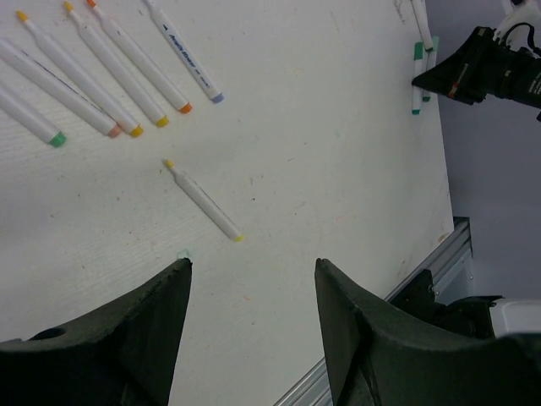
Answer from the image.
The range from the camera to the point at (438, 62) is 63.2 centimetres.
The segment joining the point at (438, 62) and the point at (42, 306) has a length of 71.8 centimetres.
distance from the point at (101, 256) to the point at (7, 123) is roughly 11.8 centimetres
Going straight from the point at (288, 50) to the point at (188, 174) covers 19.6 centimetres.
